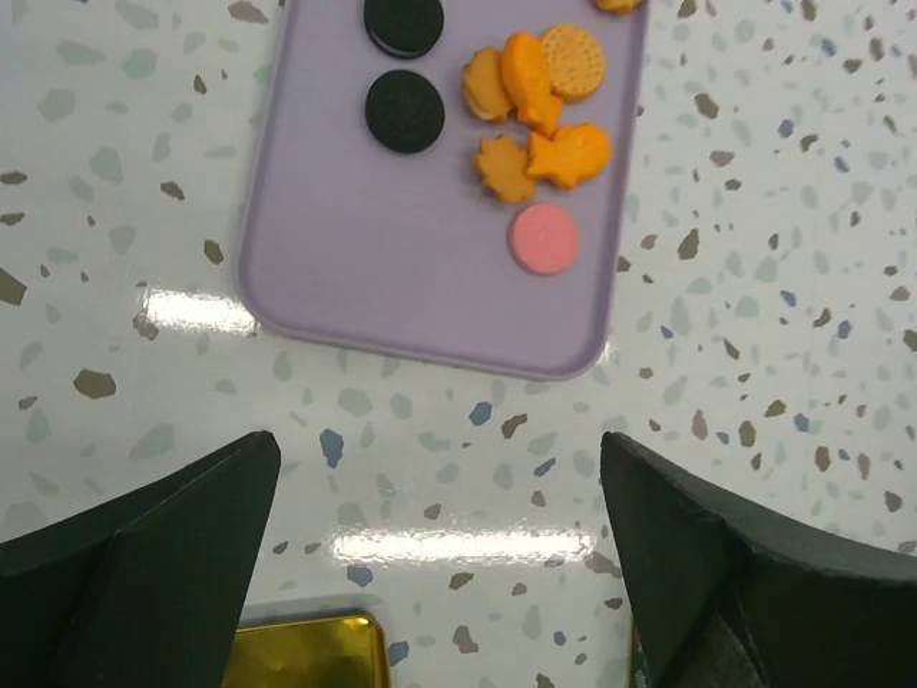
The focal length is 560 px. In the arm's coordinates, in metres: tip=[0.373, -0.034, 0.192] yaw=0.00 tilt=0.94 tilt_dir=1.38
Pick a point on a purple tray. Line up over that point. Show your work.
Purple tray: pixel (374, 247)
Going straight down, the gripper lands at: (369, 413)
Offset right in the image ≈ 0.000 m
Offset up in the image ≈ 0.095 m
Image right, in the arm's axes = (cos(yaw), sin(yaw)) = (cos(0.00), sin(0.00)) = (1.000, 0.000)
Image up, in the arm's axes = (-sin(yaw), cos(yaw)) = (0.000, 1.000)
Move = offset right · image right + offset up · image up = 0.000 · (1.000, 0.000) + 0.095 · (0.000, 1.000) = (0.000, 0.095) m
Target = tip + move = (0.373, -0.034) + (0.000, 0.095) = (0.373, 0.061) m
Distance to move = √(0.000² + 0.095²) = 0.095 m
Lined up already (within 0.02 m)? 0.095 ≥ 0.02, so no
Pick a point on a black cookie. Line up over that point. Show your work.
Black cookie: pixel (406, 113)
Going straight down, the gripper lands at: (369, 413)
Offset right in the image ≈ 0.015 m
Offset up in the image ≈ 0.171 m
Image right, in the arm's axes = (cos(yaw), sin(yaw)) = (cos(0.00), sin(0.00)) = (1.000, 0.000)
Image up, in the arm's axes = (-sin(yaw), cos(yaw)) = (0.000, 1.000)
Move = offset right · image right + offset up · image up = 0.015 · (1.000, 0.000) + 0.171 · (0.000, 1.000) = (0.015, 0.171) m
Target = tip + move = (0.373, -0.034) + (0.015, 0.171) = (0.388, 0.137) m
Distance to move = √(0.015² + 0.171²) = 0.172 m
Lined up already (within 0.02 m)? 0.172 ≥ 0.02, so no
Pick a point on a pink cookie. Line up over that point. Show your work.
Pink cookie: pixel (542, 232)
Going straight down, the gripper lands at: (369, 413)
Offset right in the image ≈ 0.101 m
Offset up in the image ≈ 0.110 m
Image right, in the arm's axes = (cos(yaw), sin(yaw)) = (cos(0.00), sin(0.00)) = (1.000, 0.000)
Image up, in the arm's axes = (-sin(yaw), cos(yaw)) = (0.000, 1.000)
Move = offset right · image right + offset up · image up = 0.101 · (1.000, 0.000) + 0.110 · (0.000, 1.000) = (0.101, 0.110) m
Target = tip + move = (0.373, -0.034) + (0.101, 0.110) = (0.474, 0.076) m
Distance to move = √(0.101² + 0.110²) = 0.149 m
Lined up already (within 0.02 m)? 0.149 ≥ 0.02, so no
